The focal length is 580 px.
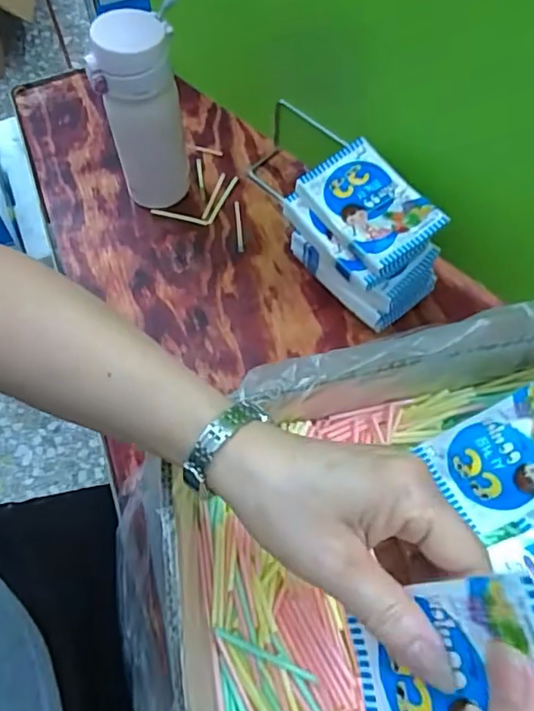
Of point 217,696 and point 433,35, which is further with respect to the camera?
point 433,35

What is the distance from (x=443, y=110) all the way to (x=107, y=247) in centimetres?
43.7

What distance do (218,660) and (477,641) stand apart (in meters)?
0.183

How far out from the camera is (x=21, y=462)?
1.110 metres

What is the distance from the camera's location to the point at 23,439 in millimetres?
1122

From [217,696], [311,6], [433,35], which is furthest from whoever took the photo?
[433,35]

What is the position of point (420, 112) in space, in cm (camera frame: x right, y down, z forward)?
(17.8, -30.1, 70.7)

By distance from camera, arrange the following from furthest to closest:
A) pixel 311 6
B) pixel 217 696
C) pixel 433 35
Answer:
pixel 433 35 → pixel 311 6 → pixel 217 696

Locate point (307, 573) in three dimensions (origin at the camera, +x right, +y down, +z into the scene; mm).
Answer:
(14, 87, 254)

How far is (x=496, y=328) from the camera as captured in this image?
38.4 cm

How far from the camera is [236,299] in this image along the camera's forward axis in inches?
22.37

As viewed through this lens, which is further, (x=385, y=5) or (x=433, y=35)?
(x=433, y=35)

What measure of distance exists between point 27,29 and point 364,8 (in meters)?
1.512

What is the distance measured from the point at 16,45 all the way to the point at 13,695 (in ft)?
6.054

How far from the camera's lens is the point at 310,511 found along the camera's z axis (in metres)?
0.250

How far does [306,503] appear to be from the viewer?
0.823 ft

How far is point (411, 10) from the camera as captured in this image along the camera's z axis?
0.542m

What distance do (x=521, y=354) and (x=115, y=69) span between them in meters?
0.370

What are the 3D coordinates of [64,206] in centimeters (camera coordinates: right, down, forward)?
(-22.7, -16.9, 60.4)

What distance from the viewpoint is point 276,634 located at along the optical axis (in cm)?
37.2

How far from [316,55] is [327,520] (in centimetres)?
52.2

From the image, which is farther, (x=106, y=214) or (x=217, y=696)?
(x=106, y=214)

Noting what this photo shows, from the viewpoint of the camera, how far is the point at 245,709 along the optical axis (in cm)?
35.3
